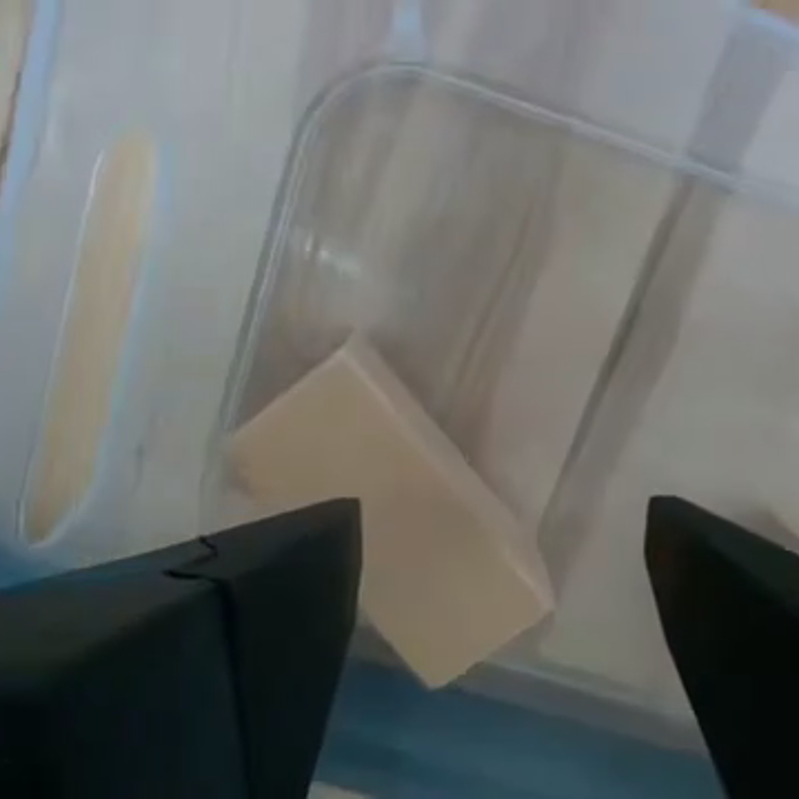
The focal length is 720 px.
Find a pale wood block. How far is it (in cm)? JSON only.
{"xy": [345, 440], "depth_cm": 13.4}
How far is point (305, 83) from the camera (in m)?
0.145
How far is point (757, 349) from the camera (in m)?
0.159
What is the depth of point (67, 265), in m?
0.151
